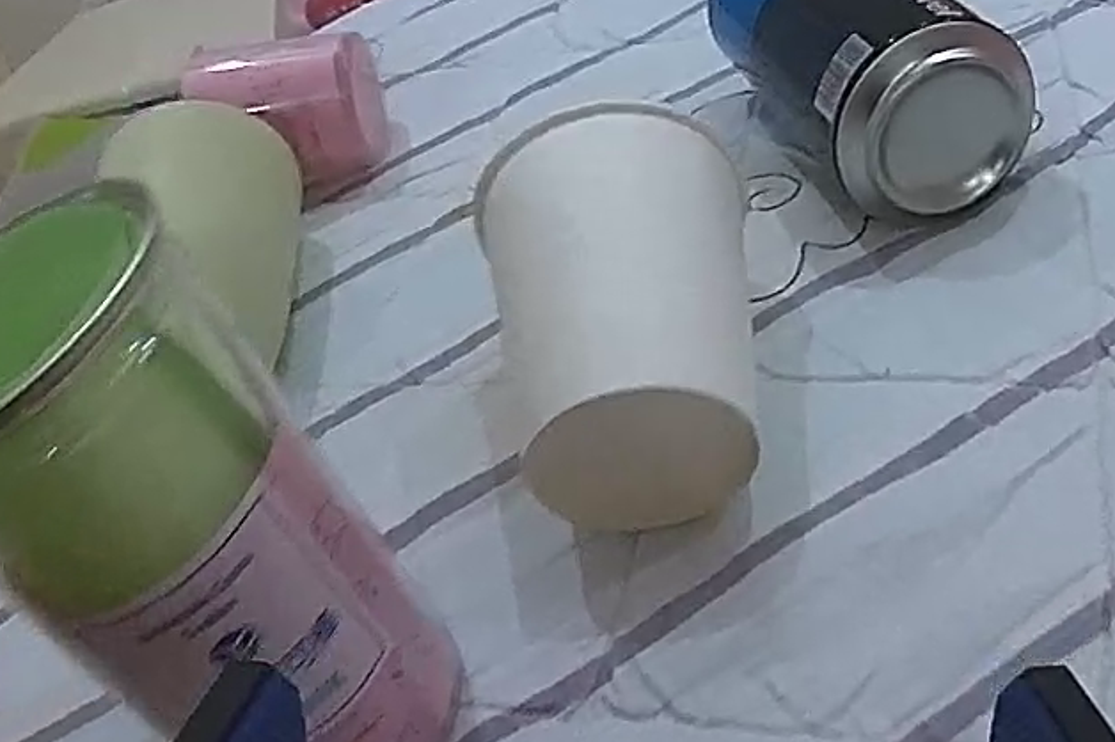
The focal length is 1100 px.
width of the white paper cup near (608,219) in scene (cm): 5.6
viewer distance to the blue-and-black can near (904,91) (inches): 10.7
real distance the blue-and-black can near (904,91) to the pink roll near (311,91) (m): 0.227
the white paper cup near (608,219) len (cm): 10.3
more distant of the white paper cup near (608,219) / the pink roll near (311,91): pink roll
